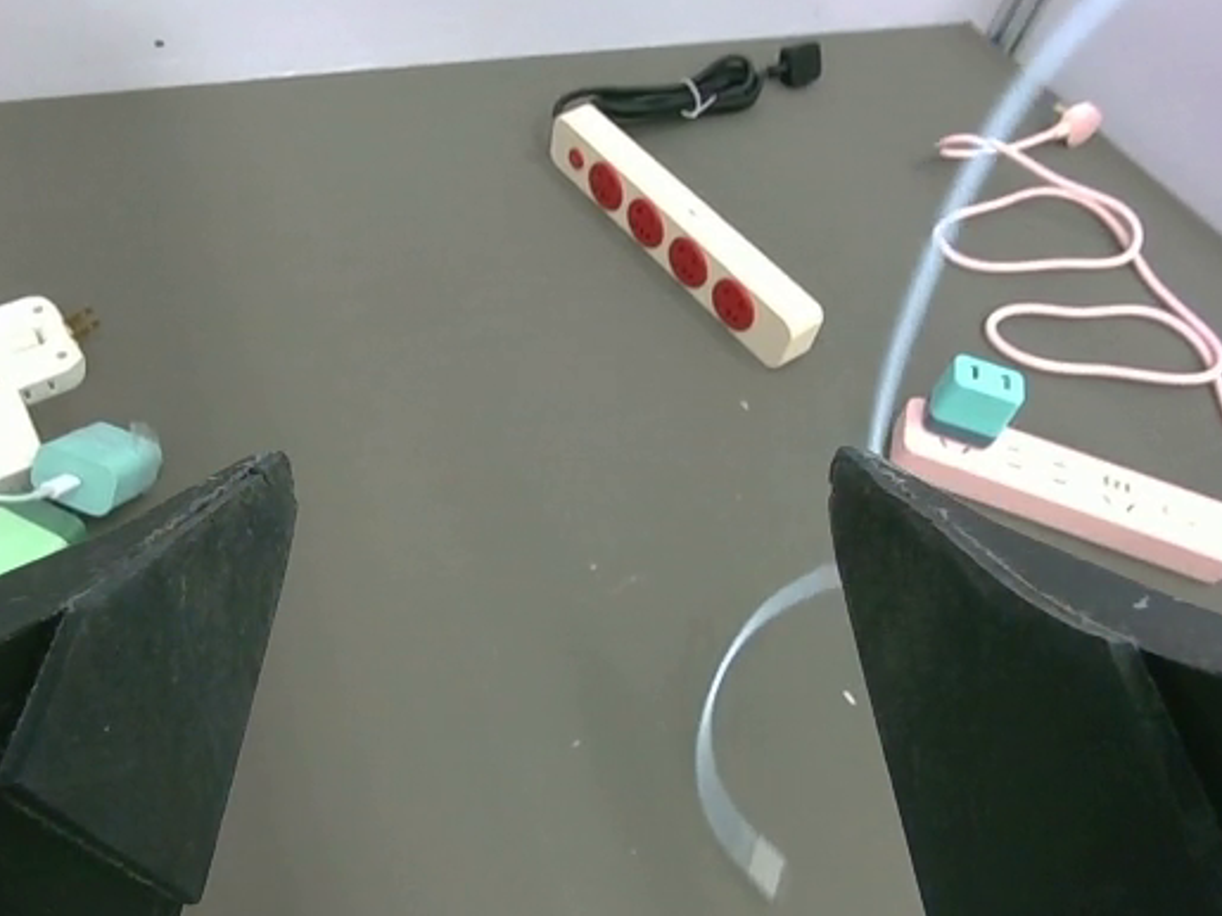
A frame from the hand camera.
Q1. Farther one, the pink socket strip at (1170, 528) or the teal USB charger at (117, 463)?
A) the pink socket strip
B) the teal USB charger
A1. A)

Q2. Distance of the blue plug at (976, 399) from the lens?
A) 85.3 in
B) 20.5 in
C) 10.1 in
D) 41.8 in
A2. B)

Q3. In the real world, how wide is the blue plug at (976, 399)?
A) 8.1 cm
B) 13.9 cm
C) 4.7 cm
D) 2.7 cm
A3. C)

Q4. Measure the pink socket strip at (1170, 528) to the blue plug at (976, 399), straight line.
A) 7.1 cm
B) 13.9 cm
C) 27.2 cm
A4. B)

